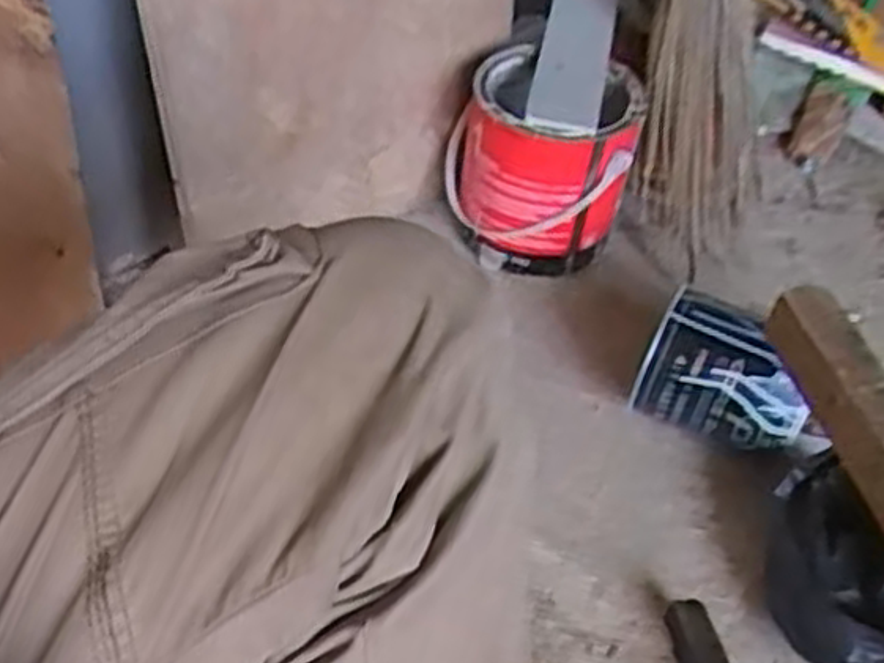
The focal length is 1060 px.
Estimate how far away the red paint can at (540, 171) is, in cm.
100.7
